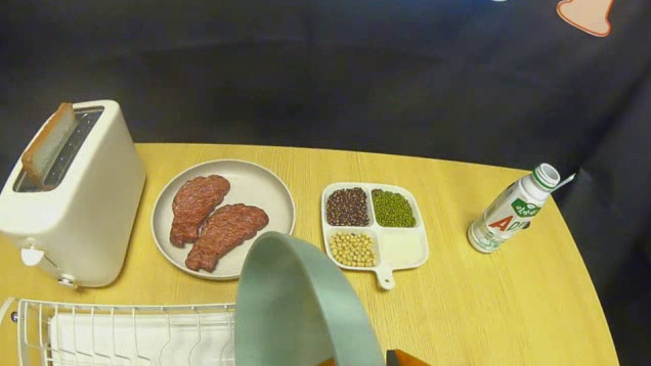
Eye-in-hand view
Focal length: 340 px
How far is the wooden table at pixel column 491, row 303 from me, looking through this camera? Roughly is fine. -> around 430mm
From this vantage point, how far off is the small bottle at pixel column 514, row 211? Roughly is fine. -> around 413mm
Check if point column 157, row 146 is closer to camera than point column 552, row 313. Yes or no? -> no
What's the depth to point column 464, row 197? Roughly is fine. -> around 586mm
Judging from the image, how far is the small bottle at pixel column 514, row 211 from the wooden table at pixel column 491, row 303? Roughly is fine. -> around 167mm
